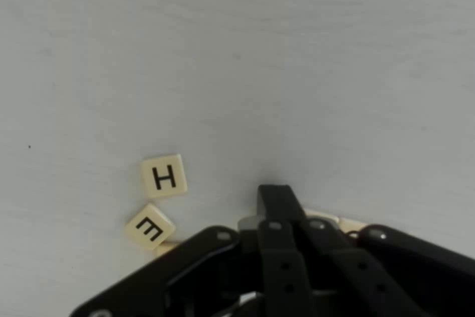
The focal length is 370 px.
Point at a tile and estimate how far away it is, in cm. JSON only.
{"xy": [149, 228], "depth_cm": 17.9}
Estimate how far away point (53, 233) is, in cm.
18.4
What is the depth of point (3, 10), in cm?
15.1
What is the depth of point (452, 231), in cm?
18.0
